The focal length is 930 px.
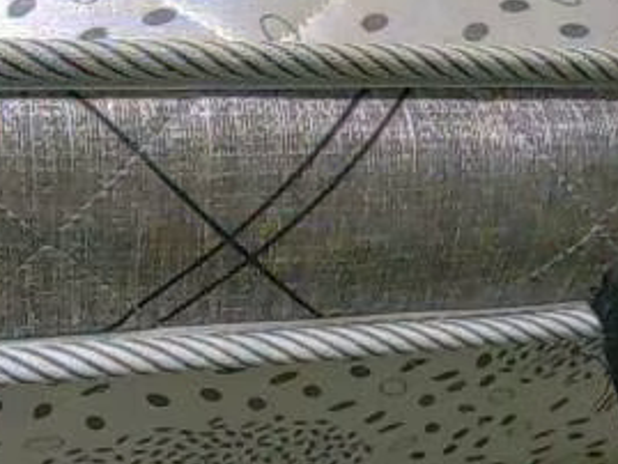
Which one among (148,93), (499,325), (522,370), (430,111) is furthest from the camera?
(522,370)

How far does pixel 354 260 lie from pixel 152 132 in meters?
0.061

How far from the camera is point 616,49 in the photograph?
256 mm

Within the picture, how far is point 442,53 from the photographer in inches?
8.95

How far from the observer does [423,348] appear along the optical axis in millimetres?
252

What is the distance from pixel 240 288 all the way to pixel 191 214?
2.4 cm

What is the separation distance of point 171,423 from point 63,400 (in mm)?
36

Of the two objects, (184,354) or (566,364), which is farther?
(566,364)

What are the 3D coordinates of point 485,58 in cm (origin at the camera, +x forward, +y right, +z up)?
(23.1, 4.2, 4.2)

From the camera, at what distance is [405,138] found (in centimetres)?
22.8

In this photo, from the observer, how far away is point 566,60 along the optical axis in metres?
0.240

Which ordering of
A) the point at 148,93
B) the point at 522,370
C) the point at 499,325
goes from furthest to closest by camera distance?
the point at 522,370 → the point at 499,325 → the point at 148,93

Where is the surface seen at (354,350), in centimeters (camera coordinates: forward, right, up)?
(24.5, 1.2, -3.1)

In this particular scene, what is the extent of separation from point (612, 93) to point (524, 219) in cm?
4.0

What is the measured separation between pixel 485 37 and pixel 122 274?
0.111m

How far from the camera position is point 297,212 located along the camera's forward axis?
224 mm

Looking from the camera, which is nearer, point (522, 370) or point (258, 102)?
point (258, 102)

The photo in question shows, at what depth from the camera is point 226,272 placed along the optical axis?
226 mm

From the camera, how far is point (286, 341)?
0.238m

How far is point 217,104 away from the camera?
0.701 feet

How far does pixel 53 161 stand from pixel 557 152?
125 mm

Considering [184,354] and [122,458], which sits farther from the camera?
[122,458]

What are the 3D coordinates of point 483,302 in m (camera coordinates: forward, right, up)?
(0.255, 0.046, -0.019)
